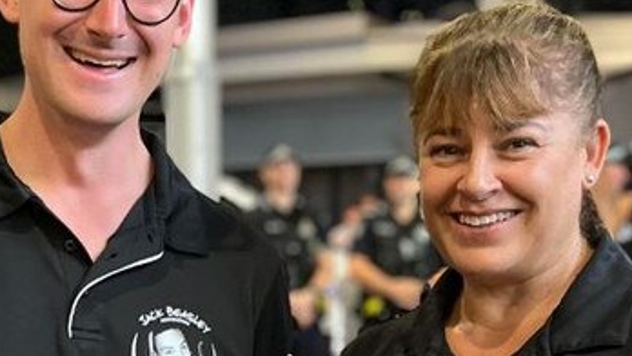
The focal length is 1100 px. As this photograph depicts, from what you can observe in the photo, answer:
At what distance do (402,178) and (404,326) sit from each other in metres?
5.33

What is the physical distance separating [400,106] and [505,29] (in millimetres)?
15973

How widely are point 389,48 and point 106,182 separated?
14.6 metres

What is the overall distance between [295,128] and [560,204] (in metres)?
16.7

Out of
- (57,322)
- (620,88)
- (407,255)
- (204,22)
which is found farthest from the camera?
(620,88)

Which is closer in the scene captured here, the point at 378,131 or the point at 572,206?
the point at 572,206

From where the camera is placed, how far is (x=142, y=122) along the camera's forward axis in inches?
69.4

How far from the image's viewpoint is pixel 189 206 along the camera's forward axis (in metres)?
1.68

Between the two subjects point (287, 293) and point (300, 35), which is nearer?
point (287, 293)

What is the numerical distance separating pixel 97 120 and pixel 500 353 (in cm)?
67

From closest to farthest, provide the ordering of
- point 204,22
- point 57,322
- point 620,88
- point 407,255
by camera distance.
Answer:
point 57,322 < point 204,22 < point 407,255 < point 620,88

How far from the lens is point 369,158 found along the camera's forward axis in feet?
58.6

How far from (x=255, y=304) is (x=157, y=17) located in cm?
46

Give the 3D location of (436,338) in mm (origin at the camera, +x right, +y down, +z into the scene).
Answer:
(184, 246, 1700)

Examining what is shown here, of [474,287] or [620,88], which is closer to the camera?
[474,287]

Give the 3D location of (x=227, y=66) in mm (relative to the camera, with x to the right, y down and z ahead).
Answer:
(-1406, -1782, 17552)

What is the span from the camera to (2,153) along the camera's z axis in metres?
1.57

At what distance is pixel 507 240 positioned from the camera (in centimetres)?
157

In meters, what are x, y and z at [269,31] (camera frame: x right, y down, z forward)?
(-0.72, -2.25, 16.99)

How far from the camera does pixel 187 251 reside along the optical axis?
5.30 feet

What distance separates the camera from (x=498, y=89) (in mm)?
1511

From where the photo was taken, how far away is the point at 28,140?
1.58 metres

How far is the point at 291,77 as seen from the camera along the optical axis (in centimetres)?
1705
